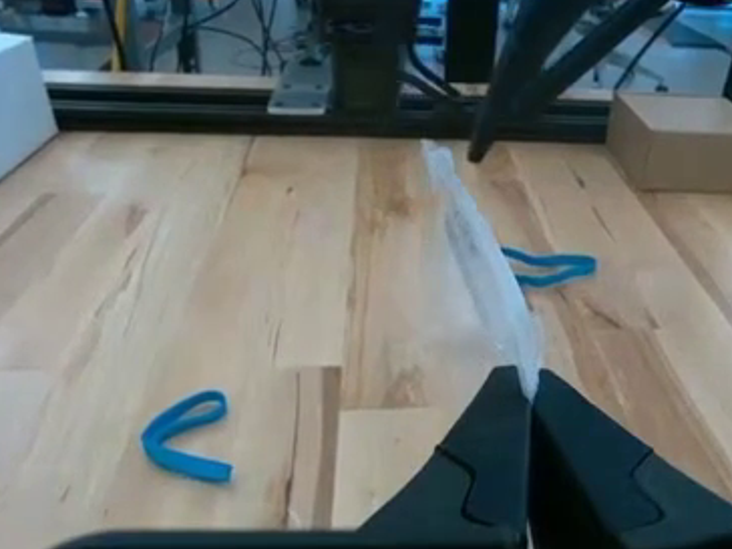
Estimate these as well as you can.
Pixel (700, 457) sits 271 millimeters from the camera.
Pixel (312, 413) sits 306 millimeters from the camera.
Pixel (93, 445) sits 294 millimeters from the camera.
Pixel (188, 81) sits 685 millimeters from the camera.
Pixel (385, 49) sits 562 millimeters from the camera.
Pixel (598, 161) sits 560 millimeters from the camera.
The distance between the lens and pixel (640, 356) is 332 millimeters.
